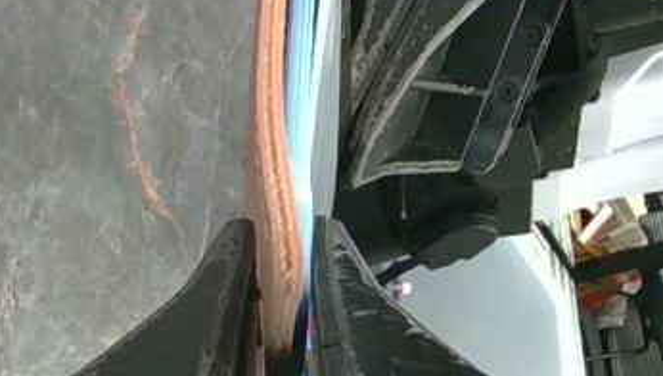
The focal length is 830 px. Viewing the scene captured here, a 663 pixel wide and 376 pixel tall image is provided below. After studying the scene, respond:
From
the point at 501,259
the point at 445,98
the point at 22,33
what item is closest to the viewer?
the point at 445,98

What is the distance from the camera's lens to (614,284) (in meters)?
3.93

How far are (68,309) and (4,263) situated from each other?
0.116ft

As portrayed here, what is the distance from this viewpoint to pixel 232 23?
20.78 inches

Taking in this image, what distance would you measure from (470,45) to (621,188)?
0.22 meters

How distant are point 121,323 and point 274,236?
10.42 inches

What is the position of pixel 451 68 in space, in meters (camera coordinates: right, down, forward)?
(0.036, -0.036, 0.248)

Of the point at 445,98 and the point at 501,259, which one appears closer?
the point at 445,98

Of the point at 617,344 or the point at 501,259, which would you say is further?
the point at 617,344

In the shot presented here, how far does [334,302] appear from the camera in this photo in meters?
0.10

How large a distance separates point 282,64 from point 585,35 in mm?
238

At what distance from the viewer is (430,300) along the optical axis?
65.3cm

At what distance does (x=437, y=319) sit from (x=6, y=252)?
0.40m

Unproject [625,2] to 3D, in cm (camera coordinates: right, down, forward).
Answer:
(11.1, -7.1, 31.5)

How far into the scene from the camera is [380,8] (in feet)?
0.69

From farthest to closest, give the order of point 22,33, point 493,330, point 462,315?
point 493,330 → point 462,315 → point 22,33

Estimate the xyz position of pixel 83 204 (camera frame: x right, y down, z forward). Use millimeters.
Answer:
(-110, 7, 364)

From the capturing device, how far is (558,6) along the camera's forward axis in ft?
0.84

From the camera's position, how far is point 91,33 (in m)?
0.40

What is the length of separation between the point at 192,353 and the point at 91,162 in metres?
0.31

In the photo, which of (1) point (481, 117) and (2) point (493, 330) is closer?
(1) point (481, 117)

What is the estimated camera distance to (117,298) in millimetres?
366

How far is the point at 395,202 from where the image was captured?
18.25 inches
